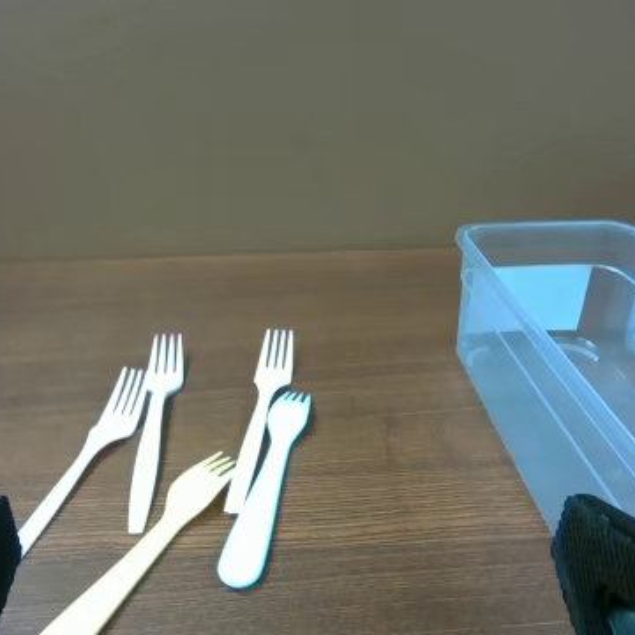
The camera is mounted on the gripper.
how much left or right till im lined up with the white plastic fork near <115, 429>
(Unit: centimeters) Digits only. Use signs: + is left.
+11.5
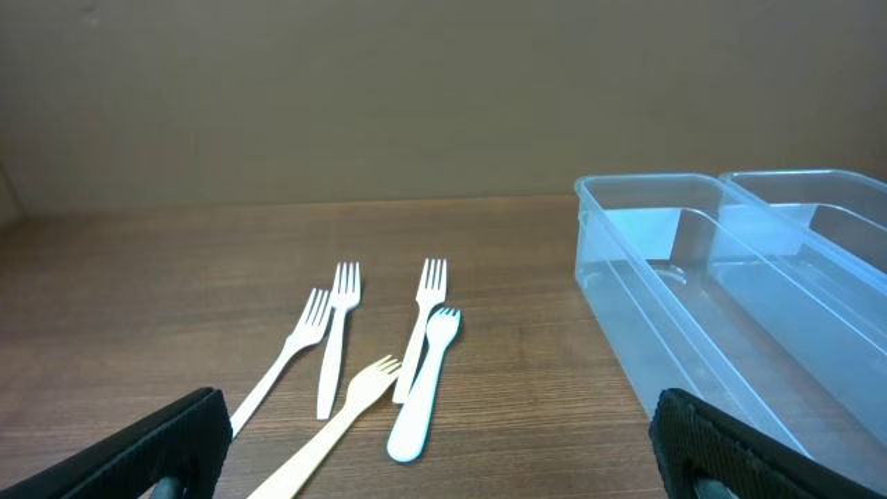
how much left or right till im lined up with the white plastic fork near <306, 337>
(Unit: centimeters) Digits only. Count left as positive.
+11.5
